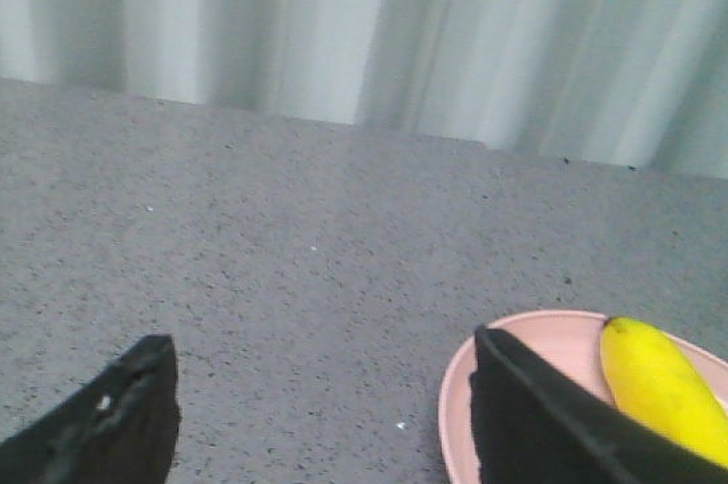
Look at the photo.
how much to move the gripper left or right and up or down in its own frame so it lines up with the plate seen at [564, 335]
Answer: 14.4 centimetres right, 12.5 centimetres down
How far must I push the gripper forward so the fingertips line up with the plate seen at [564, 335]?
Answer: 23.8 centimetres
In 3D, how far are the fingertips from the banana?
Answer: 27.9 centimetres
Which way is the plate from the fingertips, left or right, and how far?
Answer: 14.4 centimetres right
